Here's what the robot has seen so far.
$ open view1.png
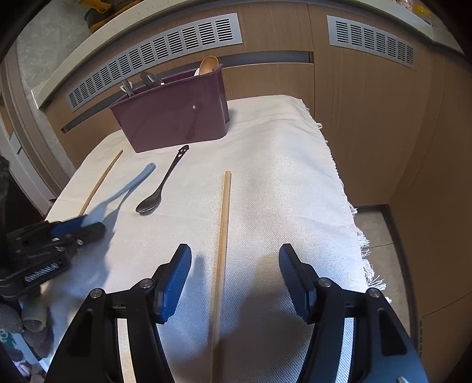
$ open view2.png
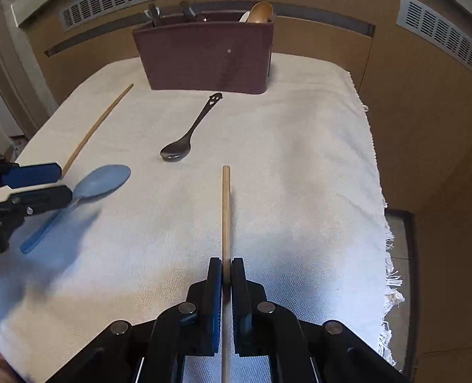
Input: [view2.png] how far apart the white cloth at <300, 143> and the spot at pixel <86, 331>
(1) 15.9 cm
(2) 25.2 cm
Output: (2)
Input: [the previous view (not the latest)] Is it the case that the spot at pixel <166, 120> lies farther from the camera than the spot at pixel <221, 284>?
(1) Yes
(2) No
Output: (1)
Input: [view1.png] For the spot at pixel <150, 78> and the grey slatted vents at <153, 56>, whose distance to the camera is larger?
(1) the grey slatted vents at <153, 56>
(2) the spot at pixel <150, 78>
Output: (1)
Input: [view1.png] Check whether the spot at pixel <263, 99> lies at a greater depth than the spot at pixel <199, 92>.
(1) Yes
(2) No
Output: (1)
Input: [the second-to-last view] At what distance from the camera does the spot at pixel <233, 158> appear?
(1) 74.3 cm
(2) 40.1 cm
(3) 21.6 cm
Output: (3)
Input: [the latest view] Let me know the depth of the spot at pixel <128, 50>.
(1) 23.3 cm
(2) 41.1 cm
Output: (2)
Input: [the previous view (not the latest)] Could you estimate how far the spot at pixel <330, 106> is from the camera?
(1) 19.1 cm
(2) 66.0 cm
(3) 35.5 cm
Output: (3)
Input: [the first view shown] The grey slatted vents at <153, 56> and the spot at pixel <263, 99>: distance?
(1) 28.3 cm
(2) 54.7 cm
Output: (1)
